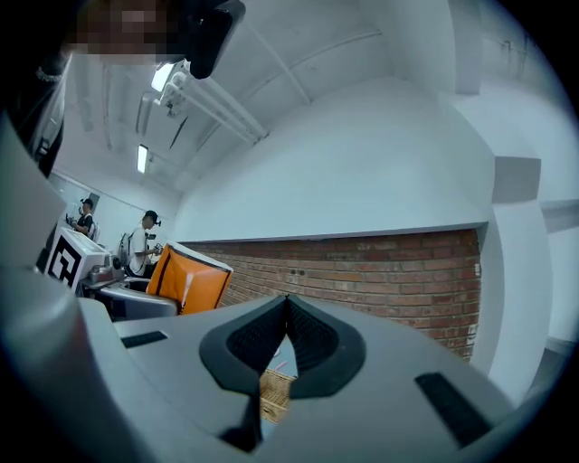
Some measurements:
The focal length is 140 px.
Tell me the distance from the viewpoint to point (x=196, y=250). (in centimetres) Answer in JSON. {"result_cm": 200.2}
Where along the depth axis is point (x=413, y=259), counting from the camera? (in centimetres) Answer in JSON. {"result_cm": 54.9}
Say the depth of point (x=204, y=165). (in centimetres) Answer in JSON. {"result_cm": 258.5}
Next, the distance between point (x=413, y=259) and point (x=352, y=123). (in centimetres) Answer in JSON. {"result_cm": 103.4}
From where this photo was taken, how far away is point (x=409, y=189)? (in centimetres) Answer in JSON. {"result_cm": 53.8}
